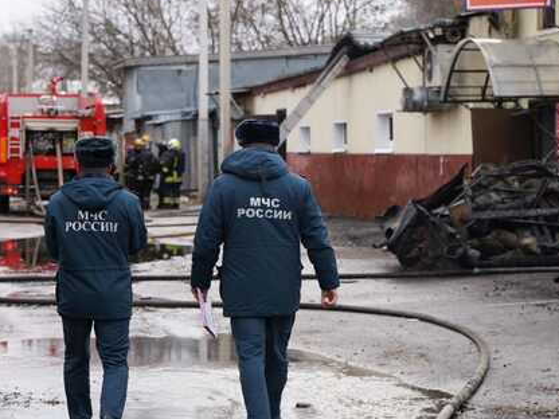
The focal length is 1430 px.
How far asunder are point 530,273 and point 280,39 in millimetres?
43874

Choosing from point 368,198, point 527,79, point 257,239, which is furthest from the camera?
point 368,198

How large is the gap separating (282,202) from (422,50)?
677 inches

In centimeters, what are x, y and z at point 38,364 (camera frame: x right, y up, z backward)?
(-176, -114, -1054)

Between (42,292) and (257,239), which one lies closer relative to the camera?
(257,239)

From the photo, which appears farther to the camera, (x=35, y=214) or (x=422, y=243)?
(x=35, y=214)

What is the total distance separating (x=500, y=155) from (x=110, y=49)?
148 ft

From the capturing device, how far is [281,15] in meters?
58.2

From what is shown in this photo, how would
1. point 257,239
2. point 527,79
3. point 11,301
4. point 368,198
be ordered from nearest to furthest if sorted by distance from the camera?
point 257,239, point 11,301, point 527,79, point 368,198

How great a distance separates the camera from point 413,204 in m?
17.0

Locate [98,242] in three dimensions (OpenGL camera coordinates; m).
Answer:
(-0.98, -0.18, -7.83)

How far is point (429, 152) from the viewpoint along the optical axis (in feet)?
82.3

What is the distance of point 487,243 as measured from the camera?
17.0m

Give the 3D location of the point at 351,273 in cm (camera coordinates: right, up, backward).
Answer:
(86, -76, -1709)

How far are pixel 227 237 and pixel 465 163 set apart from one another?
1539 centimetres

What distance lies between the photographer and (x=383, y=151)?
27944 mm

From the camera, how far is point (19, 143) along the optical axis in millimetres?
32738

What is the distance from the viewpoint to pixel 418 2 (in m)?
57.4

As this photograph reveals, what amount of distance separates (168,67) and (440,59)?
2502cm

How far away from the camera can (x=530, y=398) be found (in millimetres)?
8958

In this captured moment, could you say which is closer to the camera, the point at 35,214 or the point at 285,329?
the point at 285,329

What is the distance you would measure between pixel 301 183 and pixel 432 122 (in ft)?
57.1

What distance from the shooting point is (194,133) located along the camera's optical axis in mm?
42567
